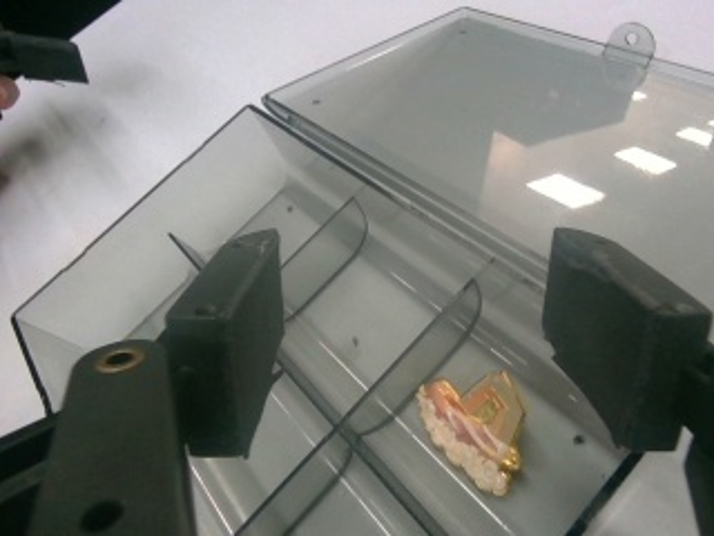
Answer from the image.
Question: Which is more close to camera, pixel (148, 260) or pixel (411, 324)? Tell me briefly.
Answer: That would be pixel (411, 324).

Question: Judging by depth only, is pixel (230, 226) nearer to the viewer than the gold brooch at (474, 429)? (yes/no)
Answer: no

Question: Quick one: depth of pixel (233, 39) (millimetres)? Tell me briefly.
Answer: Roughly 326 mm from the viewpoint.

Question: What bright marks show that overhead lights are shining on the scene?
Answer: White rectangular reflections of the lights appear on the clear lid at the upper right.

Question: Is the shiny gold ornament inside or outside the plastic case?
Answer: Inside

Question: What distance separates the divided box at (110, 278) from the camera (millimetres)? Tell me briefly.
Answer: I'd say 196 mm.

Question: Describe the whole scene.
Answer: An open, see-through grey plastic case with dividers sits on a white surface, with its lid folded back. A small shiny gold ornament with a pale, bumpy edge lies in one compartment. Two dark gripper jaws reach into view from the left and right.

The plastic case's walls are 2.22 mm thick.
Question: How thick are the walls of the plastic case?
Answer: The walls of the plastic case are 2.22 mm thick.

